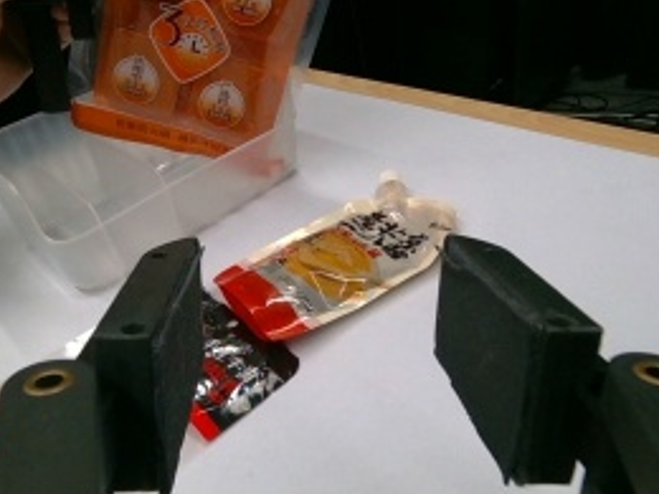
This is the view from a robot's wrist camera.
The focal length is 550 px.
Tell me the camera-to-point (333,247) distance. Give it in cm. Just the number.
35.1
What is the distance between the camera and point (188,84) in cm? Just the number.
41.7
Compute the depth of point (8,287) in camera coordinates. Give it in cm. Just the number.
39.4
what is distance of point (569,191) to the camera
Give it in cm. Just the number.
40.1
